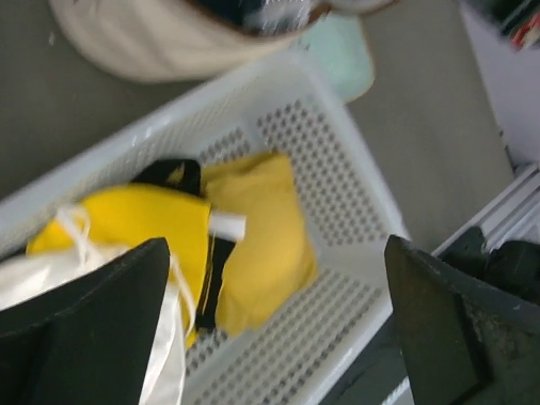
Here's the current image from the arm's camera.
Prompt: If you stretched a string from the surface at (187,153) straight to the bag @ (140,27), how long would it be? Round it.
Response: Approximately 15 centimeters

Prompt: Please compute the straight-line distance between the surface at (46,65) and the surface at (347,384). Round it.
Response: Approximately 46 centimeters

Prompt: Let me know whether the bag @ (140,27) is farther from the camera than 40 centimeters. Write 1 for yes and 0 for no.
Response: 0

